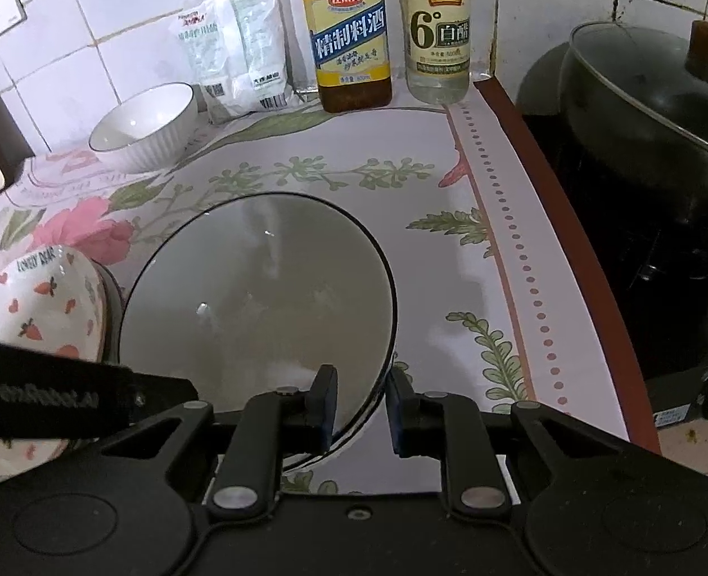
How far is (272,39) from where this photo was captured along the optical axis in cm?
37.0

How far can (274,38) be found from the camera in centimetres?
37.0

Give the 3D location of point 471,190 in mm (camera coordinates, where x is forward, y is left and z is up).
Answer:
(327, -96, 80)

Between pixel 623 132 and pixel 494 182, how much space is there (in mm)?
120

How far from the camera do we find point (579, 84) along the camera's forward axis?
10.77 inches

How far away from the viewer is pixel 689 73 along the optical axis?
296mm

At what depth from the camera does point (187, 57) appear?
36.8cm

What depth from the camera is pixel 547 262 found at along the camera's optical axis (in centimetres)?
27.8

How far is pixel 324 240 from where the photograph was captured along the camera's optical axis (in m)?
0.169

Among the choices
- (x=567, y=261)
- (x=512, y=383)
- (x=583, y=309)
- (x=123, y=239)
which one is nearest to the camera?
(x=512, y=383)

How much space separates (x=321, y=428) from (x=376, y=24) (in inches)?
14.67

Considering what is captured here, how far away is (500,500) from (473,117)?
1.315ft

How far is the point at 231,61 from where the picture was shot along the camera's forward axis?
37.4 cm

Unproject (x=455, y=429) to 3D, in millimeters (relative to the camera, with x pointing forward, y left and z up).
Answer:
(80, -21, -29)

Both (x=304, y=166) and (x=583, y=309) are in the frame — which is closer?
(x=583, y=309)

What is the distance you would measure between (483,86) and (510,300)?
0.286 m

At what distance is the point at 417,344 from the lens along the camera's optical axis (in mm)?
254

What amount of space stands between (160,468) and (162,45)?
487 millimetres

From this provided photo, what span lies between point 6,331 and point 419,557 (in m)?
0.374

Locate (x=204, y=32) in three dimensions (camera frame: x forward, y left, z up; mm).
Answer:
(351, 154, 261)

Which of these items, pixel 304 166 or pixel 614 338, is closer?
pixel 614 338

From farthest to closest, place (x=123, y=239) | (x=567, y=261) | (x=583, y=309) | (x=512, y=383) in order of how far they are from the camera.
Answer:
(x=123, y=239) → (x=567, y=261) → (x=583, y=309) → (x=512, y=383)

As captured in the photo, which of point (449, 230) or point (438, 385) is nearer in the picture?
point (438, 385)
